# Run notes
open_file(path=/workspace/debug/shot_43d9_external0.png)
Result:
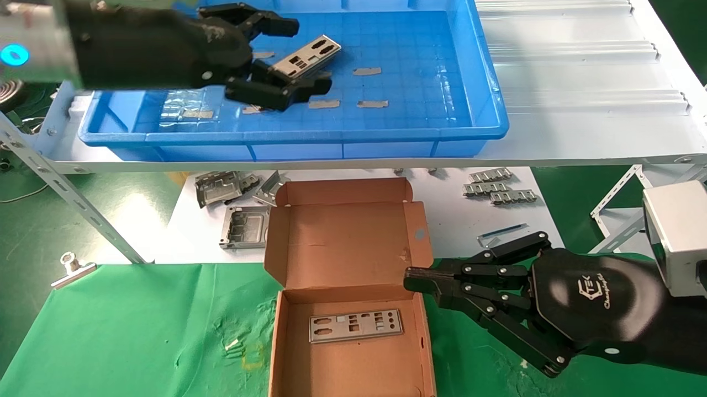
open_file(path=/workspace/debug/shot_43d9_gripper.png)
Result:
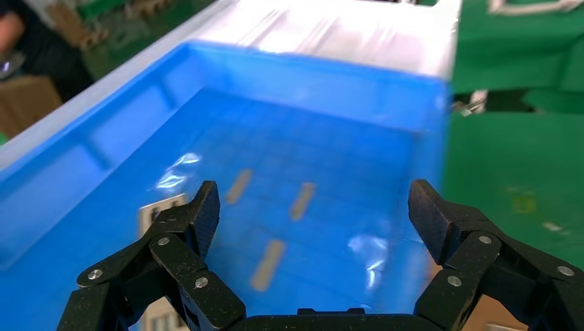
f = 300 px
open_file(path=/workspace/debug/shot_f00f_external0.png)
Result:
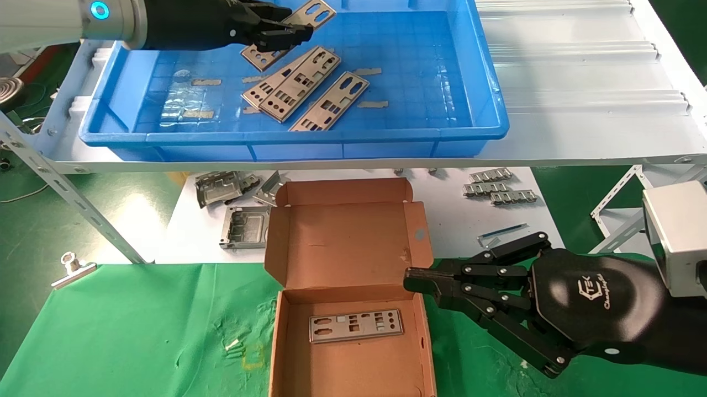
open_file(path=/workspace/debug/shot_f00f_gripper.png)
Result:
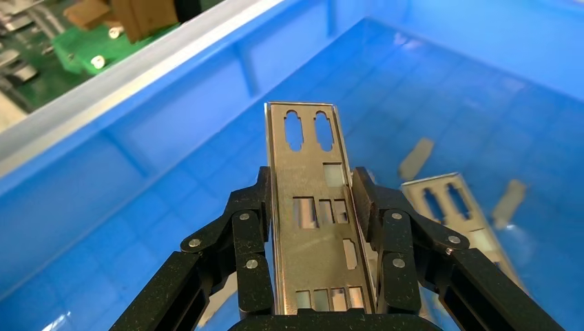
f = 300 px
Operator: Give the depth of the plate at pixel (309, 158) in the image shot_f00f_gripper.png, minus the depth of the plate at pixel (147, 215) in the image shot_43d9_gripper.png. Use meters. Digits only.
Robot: -0.104
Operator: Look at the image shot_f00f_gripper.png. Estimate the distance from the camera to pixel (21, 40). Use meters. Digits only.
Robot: 1.877
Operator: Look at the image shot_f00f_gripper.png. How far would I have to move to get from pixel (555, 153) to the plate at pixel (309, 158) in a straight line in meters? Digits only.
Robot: 0.201
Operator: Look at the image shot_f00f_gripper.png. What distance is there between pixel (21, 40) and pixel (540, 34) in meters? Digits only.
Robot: 2.612
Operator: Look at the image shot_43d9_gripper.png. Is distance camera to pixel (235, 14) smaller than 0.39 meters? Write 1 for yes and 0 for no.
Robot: 0
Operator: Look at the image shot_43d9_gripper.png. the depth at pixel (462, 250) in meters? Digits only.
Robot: 0.096
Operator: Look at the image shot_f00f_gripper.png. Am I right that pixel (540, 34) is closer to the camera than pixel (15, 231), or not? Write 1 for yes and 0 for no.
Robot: 0
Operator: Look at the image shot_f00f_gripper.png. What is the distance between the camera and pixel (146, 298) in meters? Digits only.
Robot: 0.082
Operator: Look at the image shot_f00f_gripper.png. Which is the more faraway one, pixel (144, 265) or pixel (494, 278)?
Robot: pixel (144, 265)
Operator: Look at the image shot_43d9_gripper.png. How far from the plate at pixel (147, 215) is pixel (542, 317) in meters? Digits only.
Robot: 0.279
